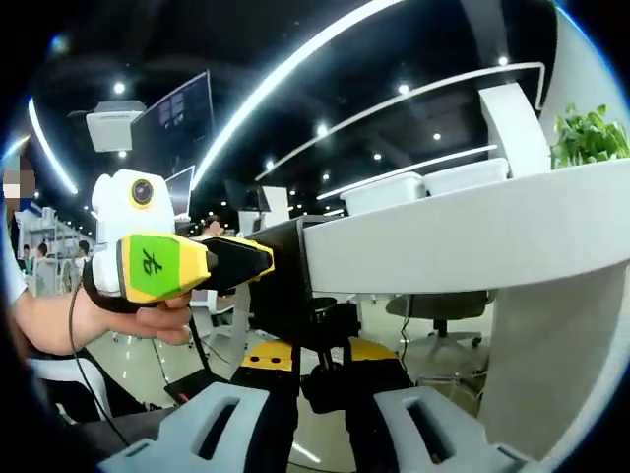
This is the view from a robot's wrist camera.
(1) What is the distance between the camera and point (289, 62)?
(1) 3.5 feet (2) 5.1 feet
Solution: 2
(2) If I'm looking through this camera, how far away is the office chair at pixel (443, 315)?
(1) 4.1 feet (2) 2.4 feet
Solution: 2
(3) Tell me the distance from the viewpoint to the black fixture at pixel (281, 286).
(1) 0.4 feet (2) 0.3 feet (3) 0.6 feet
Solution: 2
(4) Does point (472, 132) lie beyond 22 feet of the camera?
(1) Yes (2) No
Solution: 2
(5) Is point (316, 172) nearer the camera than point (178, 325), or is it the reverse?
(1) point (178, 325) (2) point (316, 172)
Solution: 1
